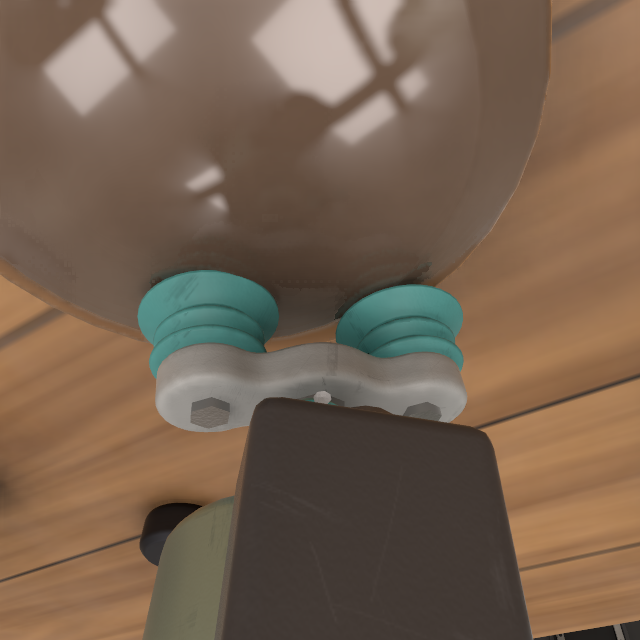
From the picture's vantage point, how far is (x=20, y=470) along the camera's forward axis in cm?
27.2

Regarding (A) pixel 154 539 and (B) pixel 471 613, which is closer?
(B) pixel 471 613

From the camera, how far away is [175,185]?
0.382ft

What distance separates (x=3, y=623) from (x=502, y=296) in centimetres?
40.0

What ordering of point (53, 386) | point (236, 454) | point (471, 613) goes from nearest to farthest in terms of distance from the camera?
point (471, 613) < point (53, 386) < point (236, 454)

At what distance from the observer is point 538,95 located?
0.394 ft

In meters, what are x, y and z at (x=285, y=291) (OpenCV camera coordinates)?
(-0.008, -0.007, 0.142)

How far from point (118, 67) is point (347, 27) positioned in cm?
3.9

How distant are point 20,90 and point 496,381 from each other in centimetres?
17.3

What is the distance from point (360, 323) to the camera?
14.9cm

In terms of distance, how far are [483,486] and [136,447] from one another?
0.210 metres

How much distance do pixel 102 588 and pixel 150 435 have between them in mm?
167

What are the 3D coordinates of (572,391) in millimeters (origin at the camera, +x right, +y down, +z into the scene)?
(92, 26, 223)

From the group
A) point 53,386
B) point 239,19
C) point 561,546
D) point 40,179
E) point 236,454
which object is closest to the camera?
point 239,19

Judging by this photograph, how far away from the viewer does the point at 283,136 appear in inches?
4.36

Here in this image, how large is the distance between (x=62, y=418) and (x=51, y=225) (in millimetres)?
137

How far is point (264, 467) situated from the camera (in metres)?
0.069

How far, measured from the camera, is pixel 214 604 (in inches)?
3.27

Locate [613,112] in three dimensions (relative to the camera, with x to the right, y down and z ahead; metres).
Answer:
(0.071, -0.050, 0.149)

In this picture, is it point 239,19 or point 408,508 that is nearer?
point 408,508

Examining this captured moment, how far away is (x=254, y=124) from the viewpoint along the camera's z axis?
0.357 feet

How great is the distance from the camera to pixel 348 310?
149 mm

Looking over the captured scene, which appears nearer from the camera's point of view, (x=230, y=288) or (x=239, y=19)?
(x=239, y=19)
